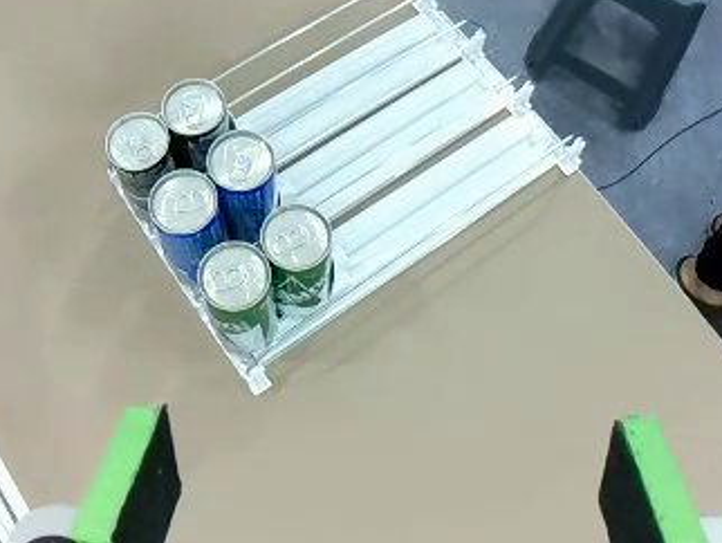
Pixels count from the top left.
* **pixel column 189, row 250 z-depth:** 60.6 cm
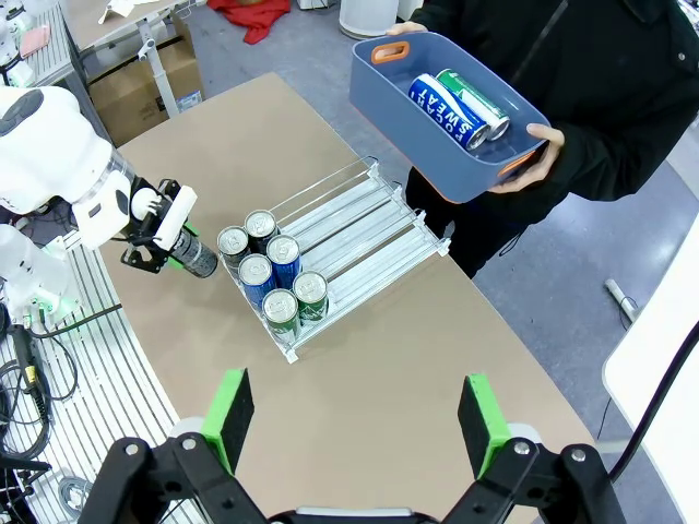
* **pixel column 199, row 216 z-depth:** 77.2 cm
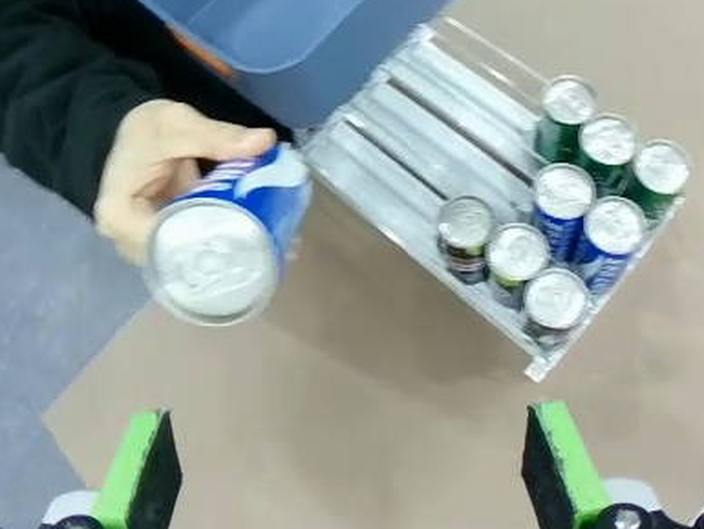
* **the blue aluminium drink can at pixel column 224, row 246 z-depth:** 23.8 cm
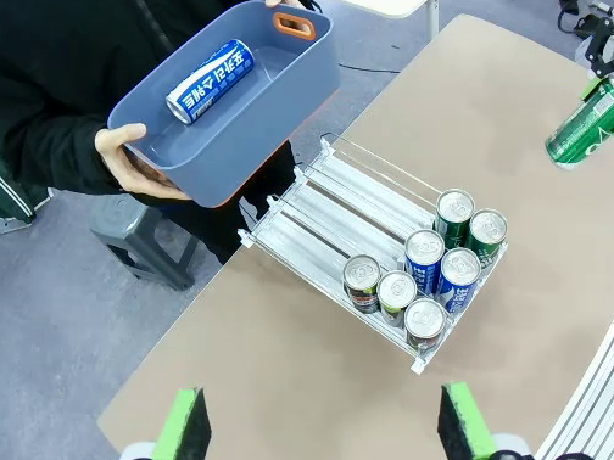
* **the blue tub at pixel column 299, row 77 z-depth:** 52.0 cm
